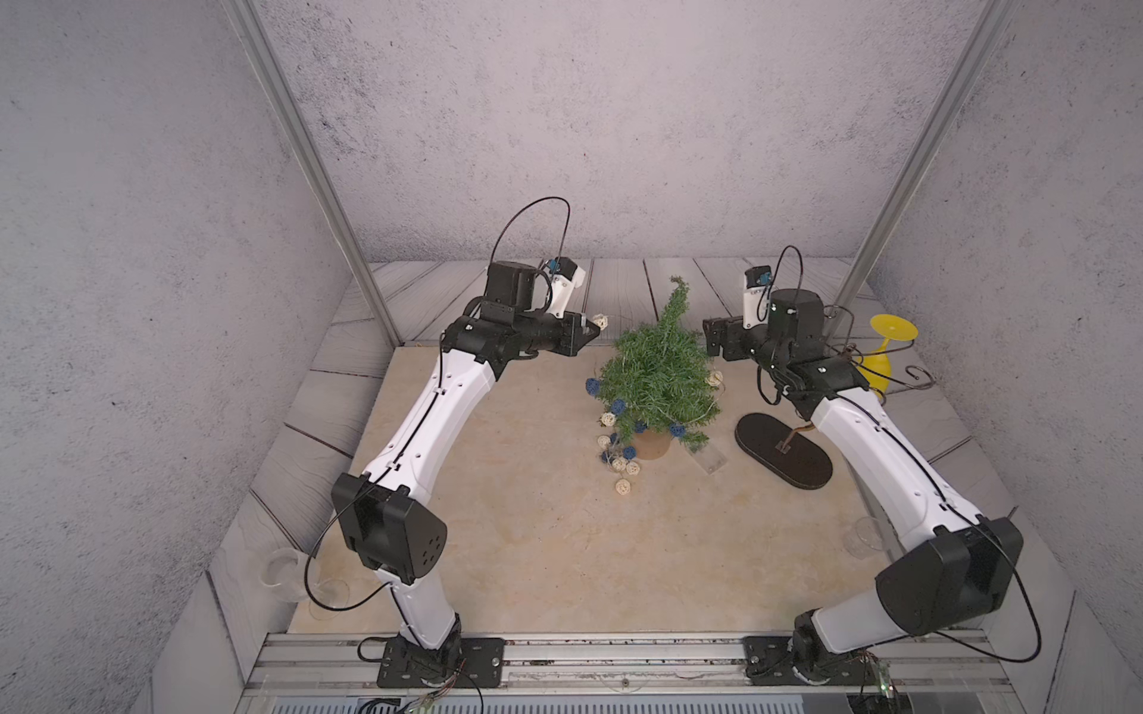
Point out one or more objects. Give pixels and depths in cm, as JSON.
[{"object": "aluminium mounting rail", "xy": [542, 669], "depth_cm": 74.3}]
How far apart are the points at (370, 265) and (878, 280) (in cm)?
120.0
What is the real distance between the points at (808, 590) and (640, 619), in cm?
31.5
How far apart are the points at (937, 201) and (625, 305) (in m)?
0.675
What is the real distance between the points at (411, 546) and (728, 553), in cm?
63.6
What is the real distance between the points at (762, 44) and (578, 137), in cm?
34.8
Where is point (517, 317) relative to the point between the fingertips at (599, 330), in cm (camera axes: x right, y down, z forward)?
-12.1, -0.6, -12.3
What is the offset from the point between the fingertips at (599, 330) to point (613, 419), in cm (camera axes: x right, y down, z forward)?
3.2, 16.5, 12.3
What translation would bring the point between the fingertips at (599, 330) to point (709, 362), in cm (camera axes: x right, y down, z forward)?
19.9, 5.3, 3.4
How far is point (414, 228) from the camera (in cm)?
102.1
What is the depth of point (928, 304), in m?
0.891
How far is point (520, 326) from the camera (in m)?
0.638
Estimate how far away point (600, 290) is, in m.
1.151
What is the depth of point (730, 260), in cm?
109.0
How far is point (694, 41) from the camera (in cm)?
76.1
